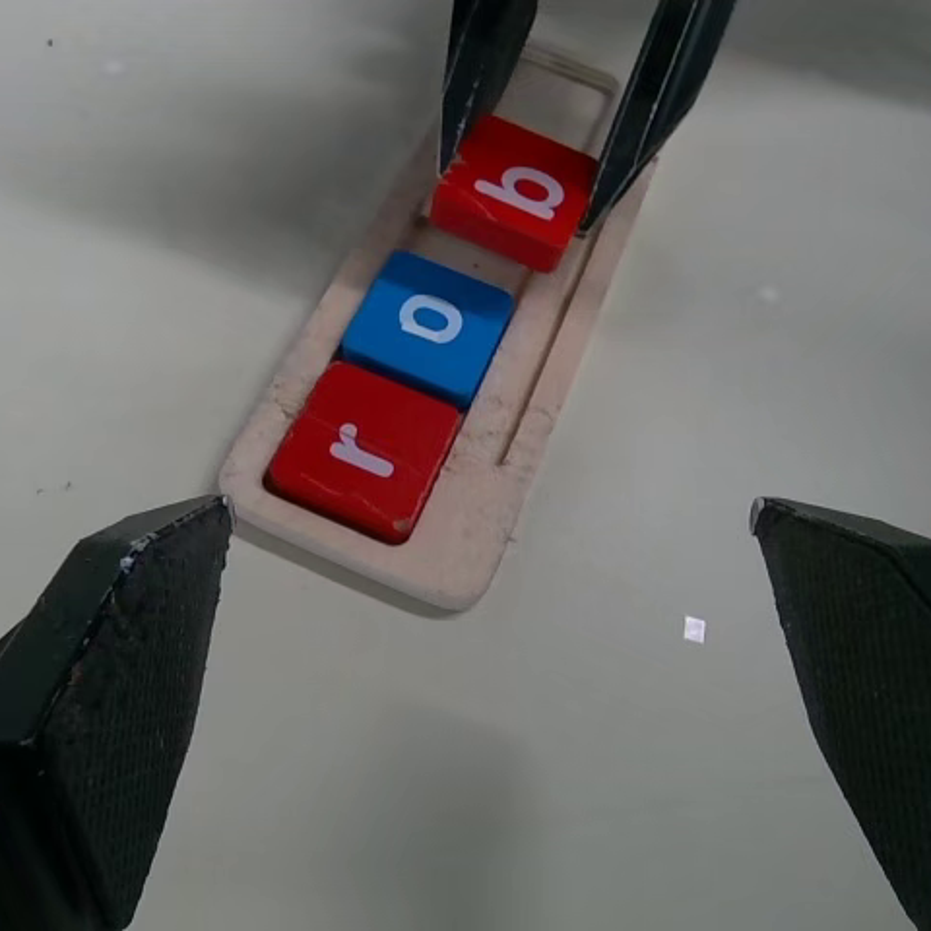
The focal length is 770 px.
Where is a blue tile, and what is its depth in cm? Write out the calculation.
Location: (427, 328)
Edge pixels: (365, 300), (494, 354)
Size in pixels = sqrt((494 - 365)^2 + (354 - 300)^2) = 140 px
Real size: about 3.1 cm
Distance = focal length * real size / size in pixels = 770 * 3.1 / 140 = 17.1 cm
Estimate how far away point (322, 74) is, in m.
0.208
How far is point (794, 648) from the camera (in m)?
0.093
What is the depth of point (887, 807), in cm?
7.4
